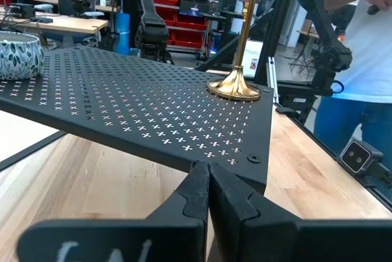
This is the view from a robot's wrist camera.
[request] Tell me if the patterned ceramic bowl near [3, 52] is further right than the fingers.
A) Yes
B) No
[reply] B
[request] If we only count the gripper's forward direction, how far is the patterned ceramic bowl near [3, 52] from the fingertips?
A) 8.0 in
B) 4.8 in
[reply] B
